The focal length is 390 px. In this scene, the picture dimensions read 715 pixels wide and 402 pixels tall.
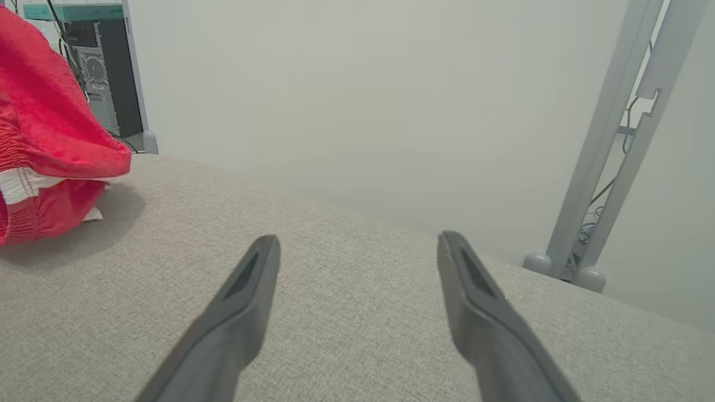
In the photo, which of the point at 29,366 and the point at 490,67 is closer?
the point at 29,366

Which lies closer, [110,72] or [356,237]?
[356,237]

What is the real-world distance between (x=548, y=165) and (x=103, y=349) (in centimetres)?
52.5

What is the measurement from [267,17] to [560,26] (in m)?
0.46

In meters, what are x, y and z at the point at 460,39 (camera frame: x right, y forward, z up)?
(0.140, 0.523, 0.220)

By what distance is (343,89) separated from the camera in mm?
639

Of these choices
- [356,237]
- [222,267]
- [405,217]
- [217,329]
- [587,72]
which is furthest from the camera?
[405,217]

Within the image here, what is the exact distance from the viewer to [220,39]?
0.72 metres

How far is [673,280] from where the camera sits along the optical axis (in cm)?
50.9

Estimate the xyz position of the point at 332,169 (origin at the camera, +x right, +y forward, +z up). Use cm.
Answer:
(-4.6, 71.4, 5.7)

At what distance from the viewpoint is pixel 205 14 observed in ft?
2.35

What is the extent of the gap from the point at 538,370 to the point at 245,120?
2.546ft

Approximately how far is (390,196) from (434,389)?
47.7cm

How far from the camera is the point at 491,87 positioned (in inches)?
20.80

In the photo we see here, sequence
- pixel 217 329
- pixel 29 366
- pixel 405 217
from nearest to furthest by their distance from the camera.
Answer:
pixel 217 329
pixel 29 366
pixel 405 217

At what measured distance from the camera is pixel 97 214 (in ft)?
1.13

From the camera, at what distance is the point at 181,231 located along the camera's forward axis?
1.088 feet

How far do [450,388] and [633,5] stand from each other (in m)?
0.46

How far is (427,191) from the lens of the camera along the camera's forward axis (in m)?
0.64

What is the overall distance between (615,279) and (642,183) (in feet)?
0.47

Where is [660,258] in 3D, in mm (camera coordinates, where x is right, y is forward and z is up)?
(392, 507, -74)

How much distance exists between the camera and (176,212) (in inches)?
14.34

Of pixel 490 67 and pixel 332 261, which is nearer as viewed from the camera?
pixel 332 261
